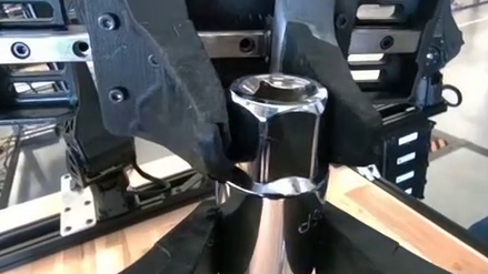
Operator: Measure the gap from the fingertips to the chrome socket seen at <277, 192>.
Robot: Something like 1.1 in.
